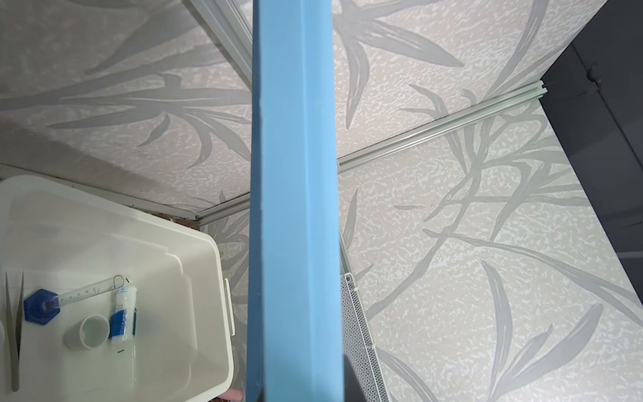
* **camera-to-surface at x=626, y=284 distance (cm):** 62.8
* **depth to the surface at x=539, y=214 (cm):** 68.5
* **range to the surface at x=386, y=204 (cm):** 76.3
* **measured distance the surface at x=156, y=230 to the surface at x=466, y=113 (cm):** 72.1
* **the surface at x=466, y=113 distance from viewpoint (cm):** 72.8
